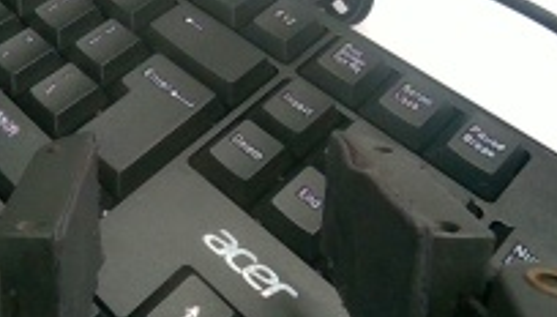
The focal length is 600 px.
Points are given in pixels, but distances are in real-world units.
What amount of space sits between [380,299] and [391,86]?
0.279 feet

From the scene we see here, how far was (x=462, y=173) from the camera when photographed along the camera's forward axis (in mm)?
148

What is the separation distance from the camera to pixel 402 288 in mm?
79

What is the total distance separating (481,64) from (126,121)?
0.118m

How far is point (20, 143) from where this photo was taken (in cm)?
13.4

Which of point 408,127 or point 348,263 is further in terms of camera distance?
point 408,127

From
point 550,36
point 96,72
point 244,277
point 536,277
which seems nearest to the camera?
point 536,277

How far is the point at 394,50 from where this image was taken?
201 millimetres

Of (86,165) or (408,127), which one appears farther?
(408,127)

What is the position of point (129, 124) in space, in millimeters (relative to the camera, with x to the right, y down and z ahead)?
(-36, -8, 140)

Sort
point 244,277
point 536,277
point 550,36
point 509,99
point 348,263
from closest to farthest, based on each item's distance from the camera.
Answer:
point 536,277 → point 348,263 → point 244,277 → point 509,99 → point 550,36

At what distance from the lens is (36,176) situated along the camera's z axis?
0.080 meters

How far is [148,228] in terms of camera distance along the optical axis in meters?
0.130

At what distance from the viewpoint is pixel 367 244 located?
8.9 centimetres

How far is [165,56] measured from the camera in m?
0.160

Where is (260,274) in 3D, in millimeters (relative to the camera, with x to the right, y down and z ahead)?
(-4, 25, 128)

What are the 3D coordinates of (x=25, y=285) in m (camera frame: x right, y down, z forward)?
(-0.031, 0.016, 0.068)

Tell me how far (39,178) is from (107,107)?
0.071 meters

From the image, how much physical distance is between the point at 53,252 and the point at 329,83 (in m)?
0.103

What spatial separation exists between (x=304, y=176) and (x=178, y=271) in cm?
3.6

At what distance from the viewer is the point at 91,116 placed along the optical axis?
0.146m

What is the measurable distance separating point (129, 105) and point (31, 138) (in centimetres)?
2.5

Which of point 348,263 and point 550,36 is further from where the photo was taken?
point 550,36
